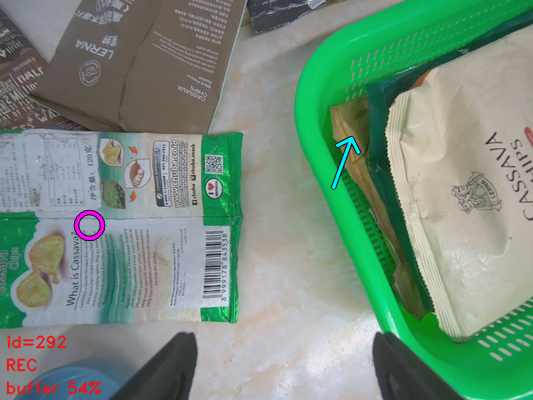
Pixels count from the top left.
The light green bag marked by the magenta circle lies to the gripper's left.
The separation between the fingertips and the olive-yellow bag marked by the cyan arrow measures 17.1 cm.
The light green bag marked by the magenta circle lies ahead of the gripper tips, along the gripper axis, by 12.4 cm.
